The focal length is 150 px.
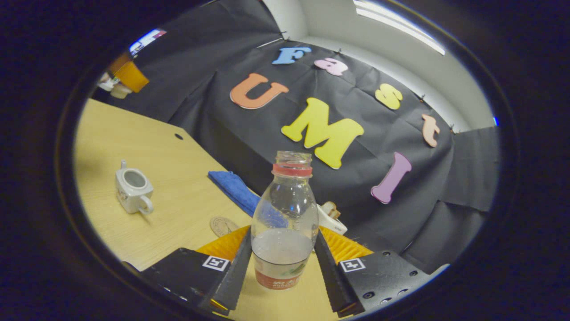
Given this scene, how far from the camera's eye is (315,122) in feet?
2.355

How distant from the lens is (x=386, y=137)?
66.6 cm

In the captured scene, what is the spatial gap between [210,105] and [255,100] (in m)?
0.326

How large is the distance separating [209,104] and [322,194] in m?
0.939

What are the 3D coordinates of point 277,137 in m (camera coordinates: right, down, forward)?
(-0.044, -0.159, 0.721)

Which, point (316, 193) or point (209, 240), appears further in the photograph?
point (316, 193)

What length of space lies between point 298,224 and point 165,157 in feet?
1.774

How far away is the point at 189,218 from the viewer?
0.244m

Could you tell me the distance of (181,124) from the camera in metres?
0.833

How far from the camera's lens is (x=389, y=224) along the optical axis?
0.549 meters

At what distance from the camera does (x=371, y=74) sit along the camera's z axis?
2.620ft

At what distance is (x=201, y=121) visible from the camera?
2.636ft

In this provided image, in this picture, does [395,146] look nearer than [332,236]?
No

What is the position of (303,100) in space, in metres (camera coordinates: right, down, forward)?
(0.099, -0.423, 0.763)

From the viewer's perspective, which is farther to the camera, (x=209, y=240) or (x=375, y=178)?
(x=375, y=178)

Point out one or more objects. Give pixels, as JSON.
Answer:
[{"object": "clear water bottle", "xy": [285, 214]}, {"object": "white teapot", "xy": [133, 187]}]

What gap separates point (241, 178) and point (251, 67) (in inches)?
37.88

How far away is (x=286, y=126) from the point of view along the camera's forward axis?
0.732 meters
